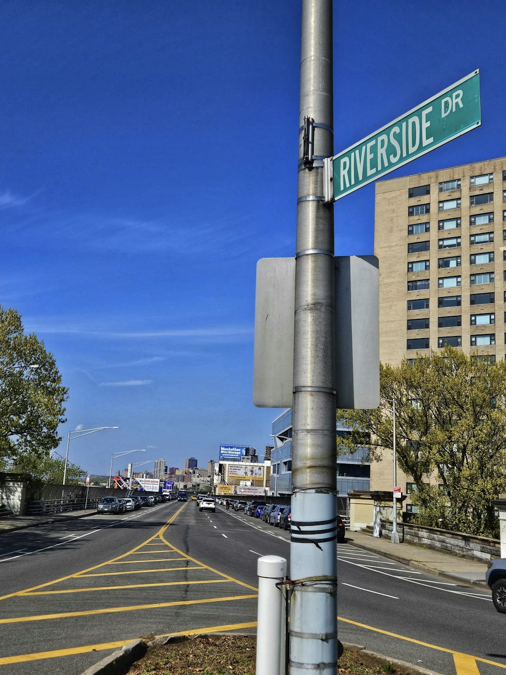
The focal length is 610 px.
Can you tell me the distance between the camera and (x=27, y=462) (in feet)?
158

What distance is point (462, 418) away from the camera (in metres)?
34.2

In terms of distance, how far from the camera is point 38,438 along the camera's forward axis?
39.0 m

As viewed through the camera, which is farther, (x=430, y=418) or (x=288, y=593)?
(x=430, y=418)

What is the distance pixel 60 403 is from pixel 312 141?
39.0 meters

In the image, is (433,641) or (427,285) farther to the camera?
(427,285)

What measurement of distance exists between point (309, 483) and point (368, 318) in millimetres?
1169

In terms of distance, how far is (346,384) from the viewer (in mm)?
3855

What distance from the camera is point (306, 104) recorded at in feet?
13.4

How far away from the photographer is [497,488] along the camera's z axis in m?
31.9

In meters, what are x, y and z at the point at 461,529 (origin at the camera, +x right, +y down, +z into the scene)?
(11.36, 10.45, 33.38)

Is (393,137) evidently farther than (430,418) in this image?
No

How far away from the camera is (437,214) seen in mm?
77875

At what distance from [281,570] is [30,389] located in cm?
3791

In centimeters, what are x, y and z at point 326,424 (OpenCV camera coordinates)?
(42, 50, 352)

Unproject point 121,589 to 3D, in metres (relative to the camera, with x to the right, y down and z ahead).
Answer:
(-2.92, 5.62, 13.62)

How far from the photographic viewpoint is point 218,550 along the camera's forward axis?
24.7 m

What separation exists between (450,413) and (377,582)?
18.7 metres

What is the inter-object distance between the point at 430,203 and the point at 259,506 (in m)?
43.6

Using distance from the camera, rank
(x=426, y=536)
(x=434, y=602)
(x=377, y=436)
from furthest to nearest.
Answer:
(x=377, y=436)
(x=426, y=536)
(x=434, y=602)

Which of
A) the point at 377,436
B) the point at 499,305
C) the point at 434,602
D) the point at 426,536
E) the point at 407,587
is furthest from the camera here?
the point at 499,305

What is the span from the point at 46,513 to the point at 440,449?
3000cm

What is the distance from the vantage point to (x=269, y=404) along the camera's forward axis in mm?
3949
